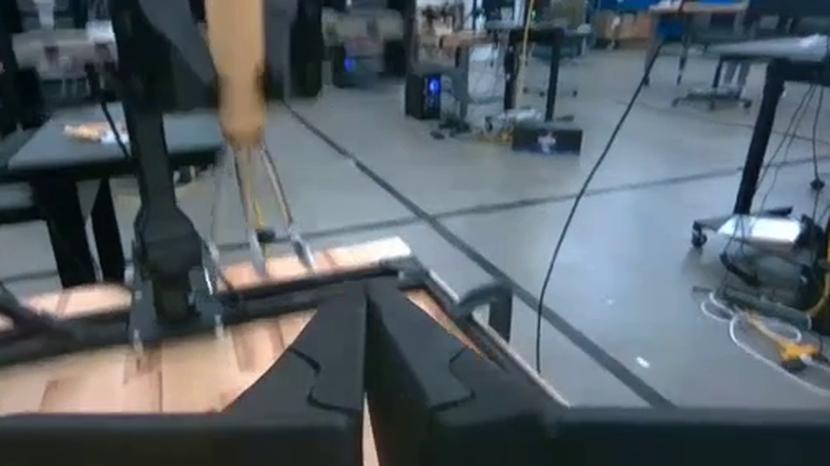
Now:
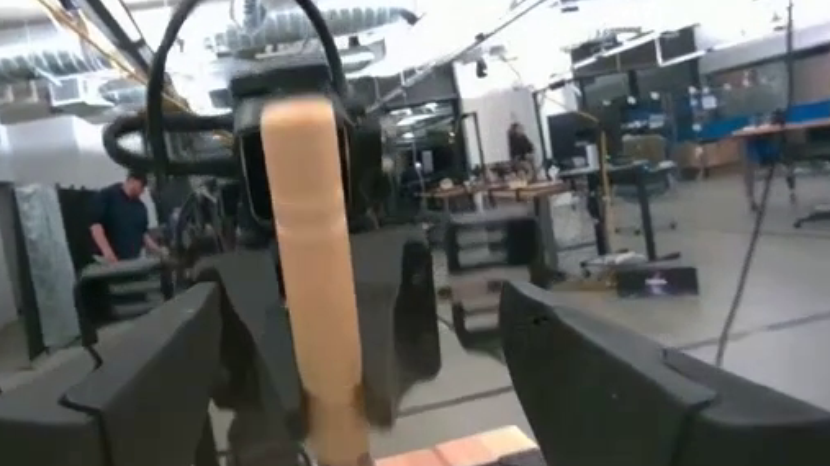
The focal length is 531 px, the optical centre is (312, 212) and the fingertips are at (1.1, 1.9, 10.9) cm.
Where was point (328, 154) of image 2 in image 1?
out of view
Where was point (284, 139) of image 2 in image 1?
out of view
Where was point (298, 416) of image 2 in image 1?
[213, 89]
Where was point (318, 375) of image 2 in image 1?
[229, 51]
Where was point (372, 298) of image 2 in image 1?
[273, 14]
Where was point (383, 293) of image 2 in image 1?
[282, 12]
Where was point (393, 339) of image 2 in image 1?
[288, 54]
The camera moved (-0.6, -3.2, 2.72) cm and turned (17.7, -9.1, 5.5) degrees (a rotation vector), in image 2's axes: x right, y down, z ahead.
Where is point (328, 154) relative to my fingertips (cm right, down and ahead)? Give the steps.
In image 1: out of view, so can't triangulate
Depth by eye ~ 11.3 cm
Right of the camera = (x - centre x) * depth / focal length = (328 - 312) * 11.3 / 531 = 0.3 cm
Down from the camera = (y - centre y) * depth / focal length = (154 - 212) * 11.3 / 531 = -1.2 cm
Offset = (right, down, depth) - fingertips = (0.3, -1.2, 11.3) - (1.1, 1.9, 10.9) = (-0.8, -3.1, 0.4) cm
Would closing now pinch that exact spot? no
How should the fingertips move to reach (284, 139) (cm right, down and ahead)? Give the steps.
In image 1: out of view, so can't triangulate
Depth by eye ~ 11.1 cm
Right of the camera = (x - centre x) * depth / focal length = (284 - 312) * 11.1 / 531 = -0.6 cm
Down from the camera = (y - centre y) * depth / focal length = (139 - 212) * 11.1 / 531 = -1.5 cm
Offset = (right, down, depth) - fingertips = (-0.6, -1.5, 11.1) - (1.1, 1.9, 10.9) = (-1.7, -3.4, 0.2) cm
Would closing now pinch that exact spot? no
